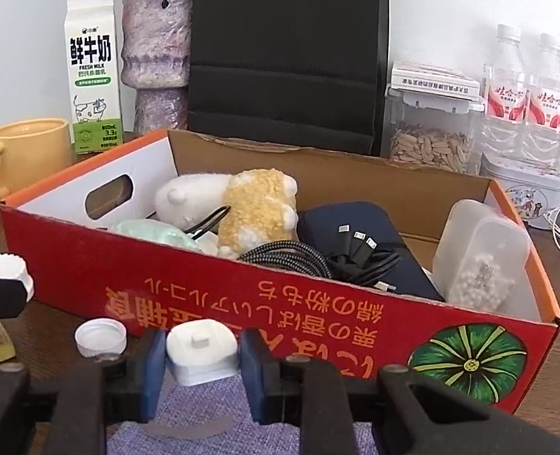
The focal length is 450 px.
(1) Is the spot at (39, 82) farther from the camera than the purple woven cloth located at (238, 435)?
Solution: Yes
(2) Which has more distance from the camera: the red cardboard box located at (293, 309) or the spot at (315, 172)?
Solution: The spot at (315, 172)
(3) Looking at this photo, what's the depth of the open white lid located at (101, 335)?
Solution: 0.24 meters
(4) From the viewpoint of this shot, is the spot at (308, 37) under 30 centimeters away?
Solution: No
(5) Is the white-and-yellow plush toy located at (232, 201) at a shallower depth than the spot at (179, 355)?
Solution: No
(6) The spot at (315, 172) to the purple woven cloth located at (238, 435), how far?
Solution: 0.27 meters
